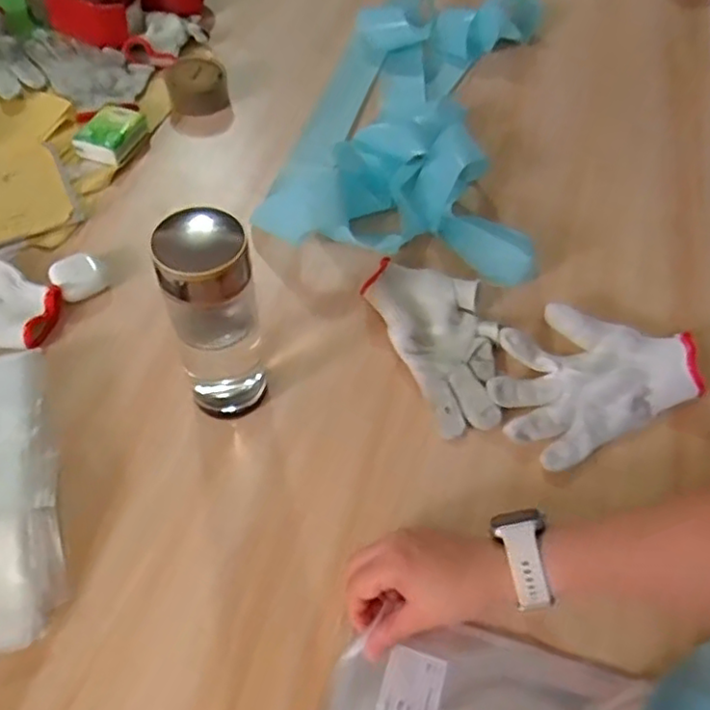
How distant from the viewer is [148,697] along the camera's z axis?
0.450 meters

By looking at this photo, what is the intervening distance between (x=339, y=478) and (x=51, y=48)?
0.683 m

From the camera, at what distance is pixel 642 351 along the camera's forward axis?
0.595 m

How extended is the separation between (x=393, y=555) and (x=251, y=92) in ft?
2.087

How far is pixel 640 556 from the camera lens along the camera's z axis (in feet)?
1.299

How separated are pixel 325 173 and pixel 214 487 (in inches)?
14.10

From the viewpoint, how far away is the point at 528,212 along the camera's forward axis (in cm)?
71.7

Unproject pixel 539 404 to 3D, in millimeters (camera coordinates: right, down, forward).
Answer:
(164, 43, 581)

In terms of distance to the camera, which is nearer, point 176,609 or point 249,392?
point 176,609

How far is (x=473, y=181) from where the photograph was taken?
0.730m

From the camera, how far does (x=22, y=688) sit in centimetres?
44.0

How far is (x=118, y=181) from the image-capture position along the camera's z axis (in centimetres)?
71.6

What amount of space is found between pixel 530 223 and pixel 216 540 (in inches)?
18.18

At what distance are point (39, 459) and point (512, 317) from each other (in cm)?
43.5

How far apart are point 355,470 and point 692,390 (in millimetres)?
303

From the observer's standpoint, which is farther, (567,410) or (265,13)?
(265,13)

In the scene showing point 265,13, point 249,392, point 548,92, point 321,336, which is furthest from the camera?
point 265,13

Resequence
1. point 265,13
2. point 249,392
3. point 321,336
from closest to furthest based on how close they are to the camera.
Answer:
point 249,392 < point 321,336 < point 265,13

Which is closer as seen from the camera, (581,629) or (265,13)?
(581,629)

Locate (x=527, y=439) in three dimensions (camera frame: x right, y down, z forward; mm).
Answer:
(148, 73, 564)

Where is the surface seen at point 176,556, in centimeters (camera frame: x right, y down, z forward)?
(-13.5, 15.3, 50.1)

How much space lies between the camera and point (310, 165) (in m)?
0.720

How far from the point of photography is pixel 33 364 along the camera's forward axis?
0.551 meters
